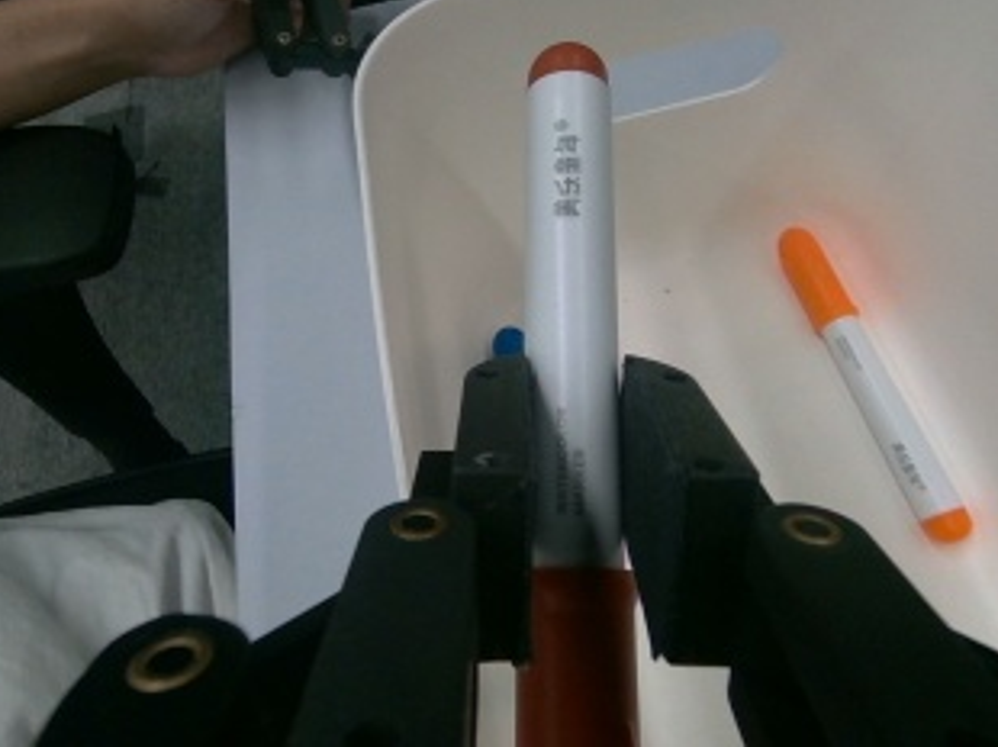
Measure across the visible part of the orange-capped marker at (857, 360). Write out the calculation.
Physical size ≈ 13.4 cm
Edge pixels: (787, 230), (958, 544)
Apparent size = sqrt((958 - 787)^2 + (544 - 230)^2) = 358 px
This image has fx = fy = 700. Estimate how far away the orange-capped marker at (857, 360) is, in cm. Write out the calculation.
Depth = focal length * physical size / apparent size = 700 * 13.4 / 358 = 26.2 cm
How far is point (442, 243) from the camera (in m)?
0.229
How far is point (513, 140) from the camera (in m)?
0.234
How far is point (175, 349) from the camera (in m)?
1.118
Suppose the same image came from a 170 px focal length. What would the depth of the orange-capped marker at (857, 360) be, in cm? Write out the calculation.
Depth = focal length * physical size / apparent size = 170 * 13.4 / 358 = 6.4 cm
